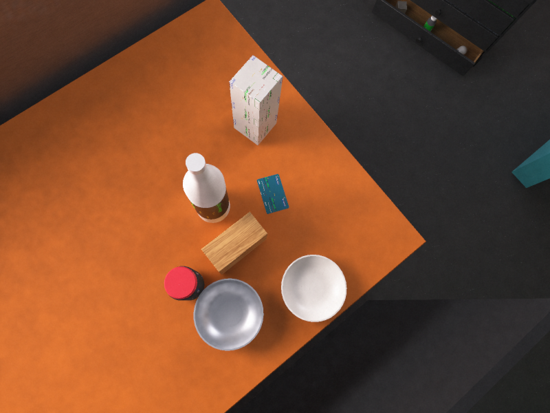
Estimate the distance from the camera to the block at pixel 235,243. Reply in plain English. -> As far as I can tell, the block at pixel 235,243 is 0.821 metres from the camera.
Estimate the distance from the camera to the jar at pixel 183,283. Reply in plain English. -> As far as I can tell, the jar at pixel 183,283 is 0.760 metres from the camera.
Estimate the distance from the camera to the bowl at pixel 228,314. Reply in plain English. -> As far as I can tell, the bowl at pixel 228,314 is 0.861 metres from the camera.
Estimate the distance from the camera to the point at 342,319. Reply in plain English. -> As far as I can tell, the point at 342,319 is 1.761 metres from the camera.
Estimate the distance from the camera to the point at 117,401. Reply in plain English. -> As far as I can tell, the point at 117,401 is 0.814 metres from the camera.
